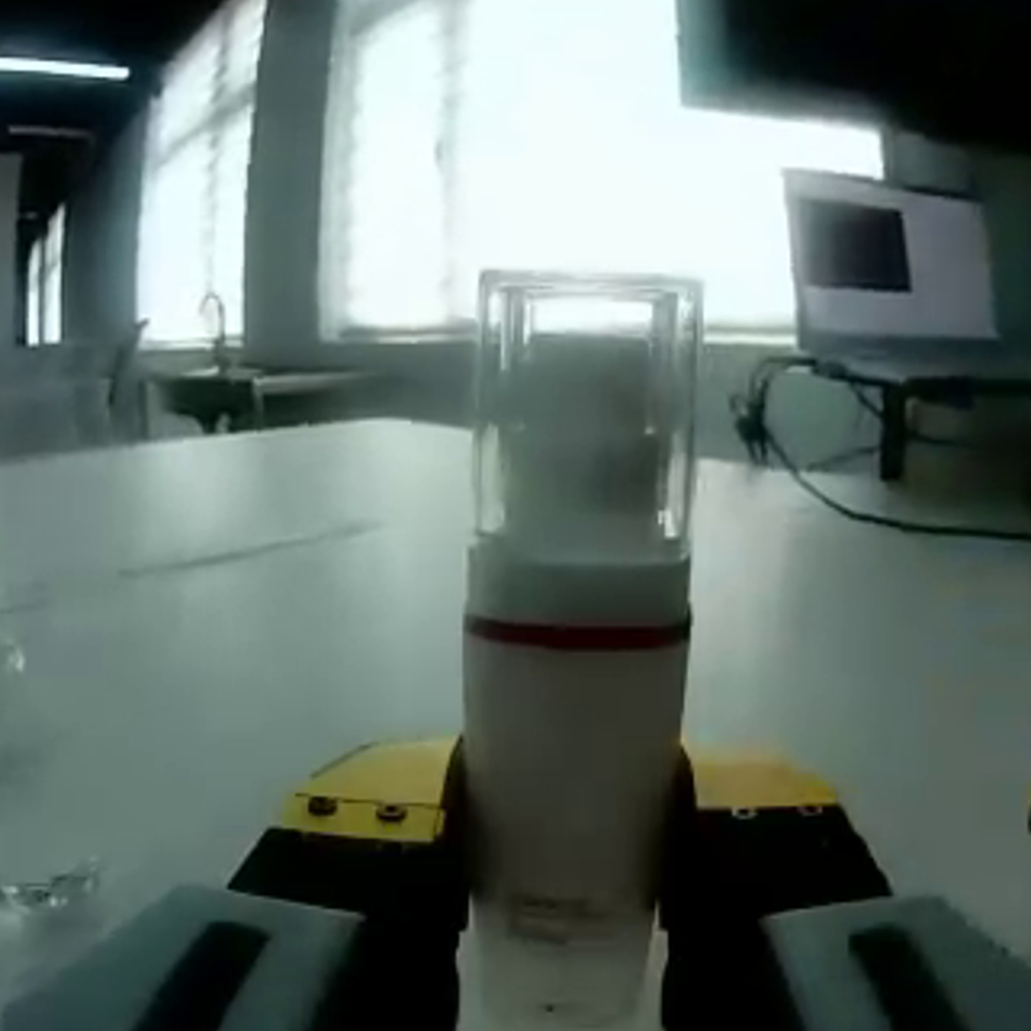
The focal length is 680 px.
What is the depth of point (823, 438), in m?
0.997
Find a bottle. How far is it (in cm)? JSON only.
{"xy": [589, 358], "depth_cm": 8.1}
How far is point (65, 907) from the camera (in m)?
0.119
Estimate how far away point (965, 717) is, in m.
0.210
